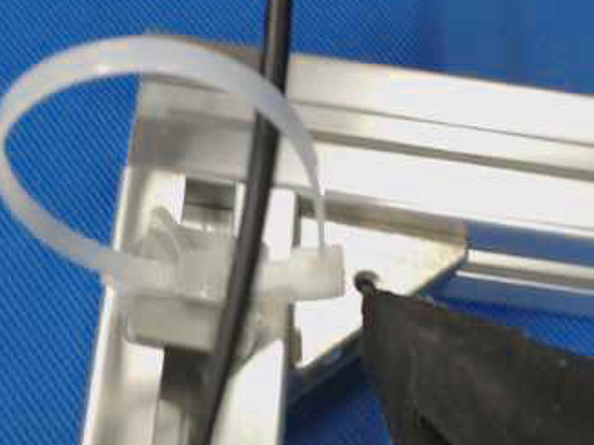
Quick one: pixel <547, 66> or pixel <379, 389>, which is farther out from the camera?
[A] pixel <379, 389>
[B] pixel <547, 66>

[B] pixel <547, 66>

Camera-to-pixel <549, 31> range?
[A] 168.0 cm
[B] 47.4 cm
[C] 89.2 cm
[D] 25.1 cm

[D] 25.1 cm

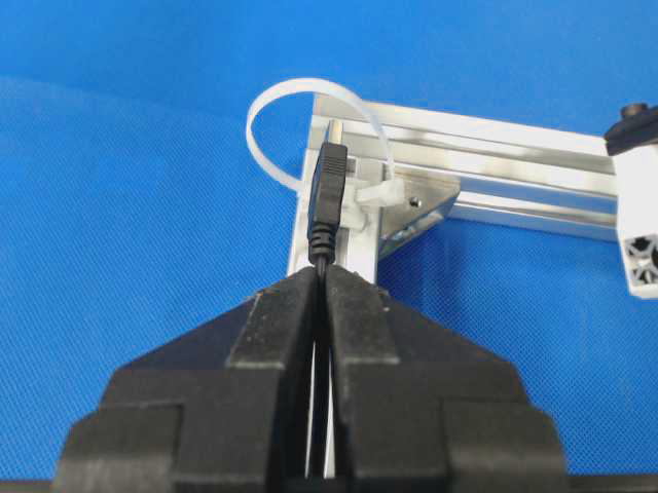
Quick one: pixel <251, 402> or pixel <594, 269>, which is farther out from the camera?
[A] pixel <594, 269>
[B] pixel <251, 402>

[A] pixel <594, 269>

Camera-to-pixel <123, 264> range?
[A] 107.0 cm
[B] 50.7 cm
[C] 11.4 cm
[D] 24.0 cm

[D] 24.0 cm

